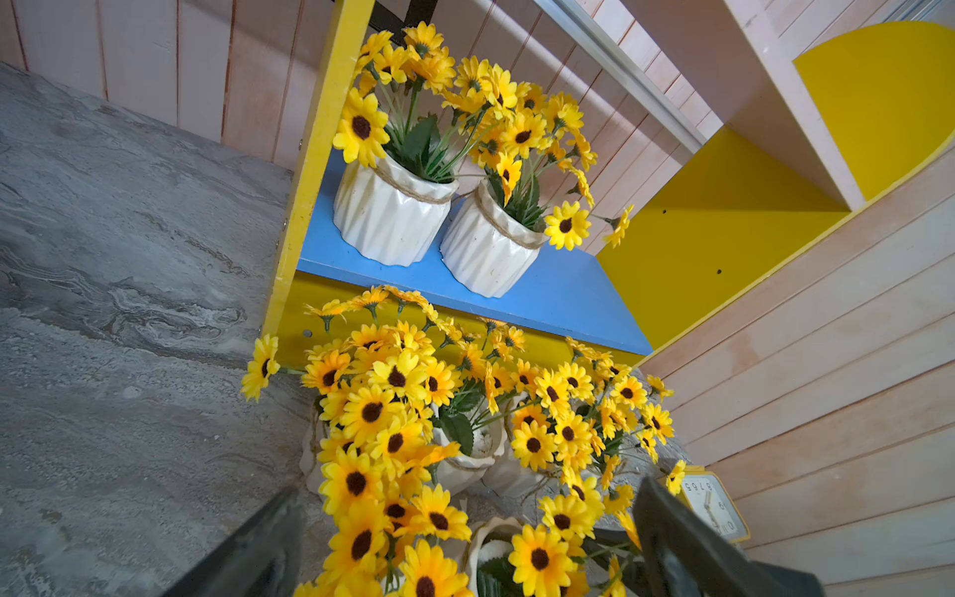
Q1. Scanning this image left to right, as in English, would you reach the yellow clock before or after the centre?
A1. after

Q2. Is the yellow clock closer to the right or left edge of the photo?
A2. right

